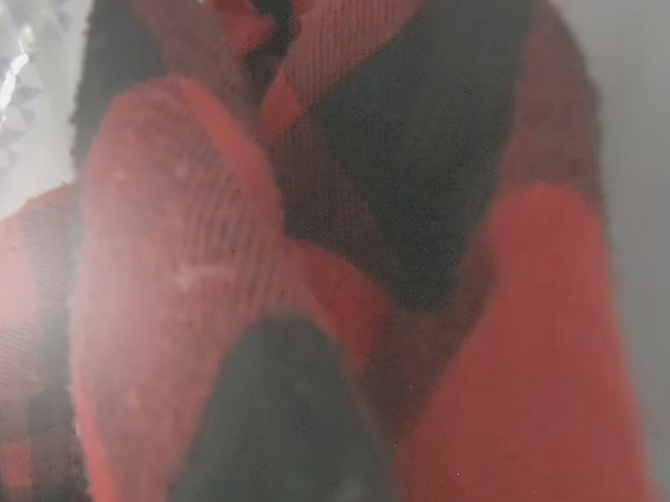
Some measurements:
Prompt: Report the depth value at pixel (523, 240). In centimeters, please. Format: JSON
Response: {"answer_cm": 6.9}

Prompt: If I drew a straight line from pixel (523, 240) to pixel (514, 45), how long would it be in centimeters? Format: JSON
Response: {"answer_cm": 2.2}

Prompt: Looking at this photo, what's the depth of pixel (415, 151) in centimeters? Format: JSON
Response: {"answer_cm": 7.9}

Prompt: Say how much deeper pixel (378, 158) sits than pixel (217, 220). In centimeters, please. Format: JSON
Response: {"answer_cm": 2.4}

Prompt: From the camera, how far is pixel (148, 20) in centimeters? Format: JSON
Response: {"answer_cm": 6.9}

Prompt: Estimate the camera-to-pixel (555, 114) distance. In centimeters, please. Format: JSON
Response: {"answer_cm": 7.6}

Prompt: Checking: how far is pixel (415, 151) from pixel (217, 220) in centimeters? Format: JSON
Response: {"answer_cm": 3.0}

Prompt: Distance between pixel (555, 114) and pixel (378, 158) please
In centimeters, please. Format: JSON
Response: {"answer_cm": 1.8}

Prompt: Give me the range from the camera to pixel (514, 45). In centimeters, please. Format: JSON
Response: {"answer_cm": 7.9}

